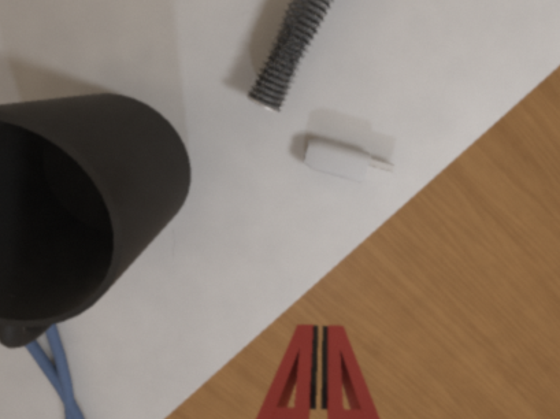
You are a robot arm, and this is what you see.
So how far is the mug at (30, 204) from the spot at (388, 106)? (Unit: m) Somewhere around 0.198m.
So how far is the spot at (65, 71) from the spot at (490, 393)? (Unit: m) Somewhere around 1.272m.
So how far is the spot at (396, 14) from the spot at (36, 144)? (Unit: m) Somewhere around 0.203m.
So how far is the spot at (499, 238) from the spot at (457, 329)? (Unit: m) Somewhere around 0.271m.
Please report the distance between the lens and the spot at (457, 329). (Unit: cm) 102.8cm, roughly.
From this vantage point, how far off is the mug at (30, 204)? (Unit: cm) 22.4cm, roughly.
